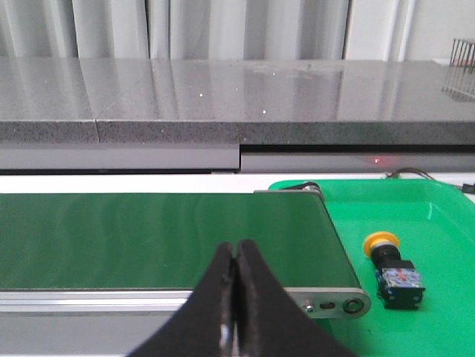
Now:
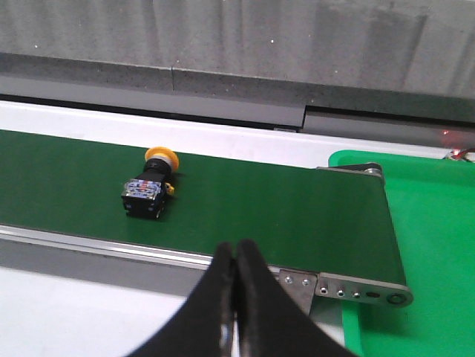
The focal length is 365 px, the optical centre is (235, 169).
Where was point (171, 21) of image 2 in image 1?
[99, 86]
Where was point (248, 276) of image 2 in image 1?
on the gripper
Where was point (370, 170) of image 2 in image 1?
[308, 188]
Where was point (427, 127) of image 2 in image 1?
[358, 155]
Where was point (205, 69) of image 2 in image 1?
[132, 118]
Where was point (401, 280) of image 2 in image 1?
[354, 283]
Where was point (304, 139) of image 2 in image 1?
[243, 180]
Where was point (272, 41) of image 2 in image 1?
[200, 95]
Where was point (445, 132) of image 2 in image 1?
[376, 159]
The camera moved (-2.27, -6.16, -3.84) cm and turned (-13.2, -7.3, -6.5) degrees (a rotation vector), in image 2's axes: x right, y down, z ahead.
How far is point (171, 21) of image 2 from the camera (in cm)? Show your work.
In image 1: (99, 86)
Lens distortion: small
With the camera's turn undone = (99, 86) rotated by (13.2, 7.3, 6.5) degrees = (156, -17)
Disparity in y = -17 - 21 = -38 px
Pixels from centre = -17 - 169 = -186 px
Depth = (focal length · move down - pixels from centre · move ahead) / disparity = (365 · (-6.16) - (-186) · (-3.84)) / (-38) = (-2248.4 - 714.24) / (-38) = -2962.64 / (-38) = 78.0 cm
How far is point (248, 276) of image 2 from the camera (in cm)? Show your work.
In image 1: it moves with the camera, so can't triangulate
Depth ≈ 8.9 cm
